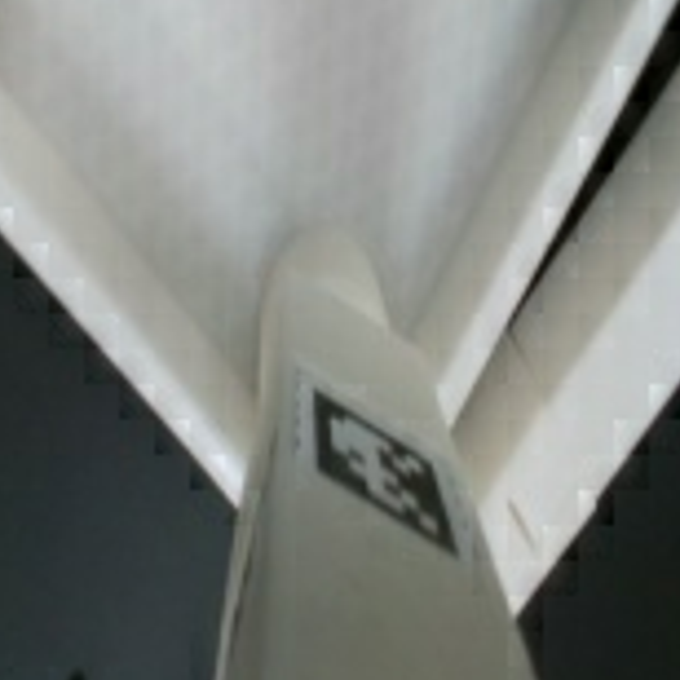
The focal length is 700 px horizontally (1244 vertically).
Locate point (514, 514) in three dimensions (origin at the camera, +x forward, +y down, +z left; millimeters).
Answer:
(171, 24, -43)

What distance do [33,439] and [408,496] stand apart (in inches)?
5.06

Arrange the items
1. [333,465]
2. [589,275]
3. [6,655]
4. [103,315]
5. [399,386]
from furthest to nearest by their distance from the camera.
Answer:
[6,655] → [589,275] → [103,315] → [399,386] → [333,465]

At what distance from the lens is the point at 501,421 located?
0.176 meters

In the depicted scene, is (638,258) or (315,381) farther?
(638,258)

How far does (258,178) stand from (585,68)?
0.259ft

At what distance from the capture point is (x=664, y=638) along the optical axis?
218mm

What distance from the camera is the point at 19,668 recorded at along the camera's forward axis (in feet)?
0.651

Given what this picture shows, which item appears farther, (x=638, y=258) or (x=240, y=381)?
(x=240, y=381)

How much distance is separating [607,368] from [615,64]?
0.040 metres

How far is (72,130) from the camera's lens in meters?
0.169

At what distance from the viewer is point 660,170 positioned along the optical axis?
0.557 feet

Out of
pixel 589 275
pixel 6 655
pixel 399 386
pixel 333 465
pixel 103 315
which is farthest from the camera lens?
pixel 6 655

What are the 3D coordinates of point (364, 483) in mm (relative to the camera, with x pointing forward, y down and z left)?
(91, 11, -3)

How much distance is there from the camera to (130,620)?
0.199 metres

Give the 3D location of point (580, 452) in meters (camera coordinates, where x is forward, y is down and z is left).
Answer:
(0.169, 0.015, -0.058)

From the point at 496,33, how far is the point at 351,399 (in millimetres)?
90

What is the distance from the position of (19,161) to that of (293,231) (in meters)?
0.064

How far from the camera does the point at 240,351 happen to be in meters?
0.184

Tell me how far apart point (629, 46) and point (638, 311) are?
0.115 feet

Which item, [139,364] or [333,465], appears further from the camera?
[139,364]

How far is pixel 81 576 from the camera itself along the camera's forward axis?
0.638 feet

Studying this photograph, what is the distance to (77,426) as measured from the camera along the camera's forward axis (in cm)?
18.6
